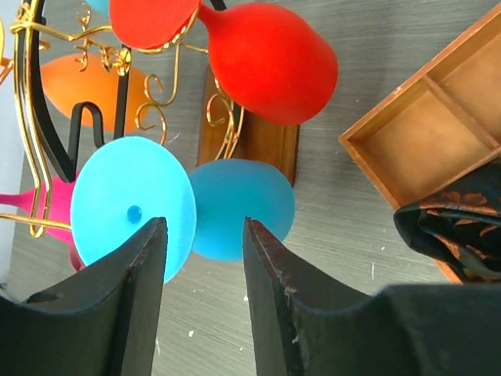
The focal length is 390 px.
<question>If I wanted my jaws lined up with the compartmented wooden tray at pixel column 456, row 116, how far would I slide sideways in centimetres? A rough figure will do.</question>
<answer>right by 22 centimeters</answer>
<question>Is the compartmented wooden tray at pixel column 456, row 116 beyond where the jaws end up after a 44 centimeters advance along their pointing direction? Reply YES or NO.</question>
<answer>NO</answer>
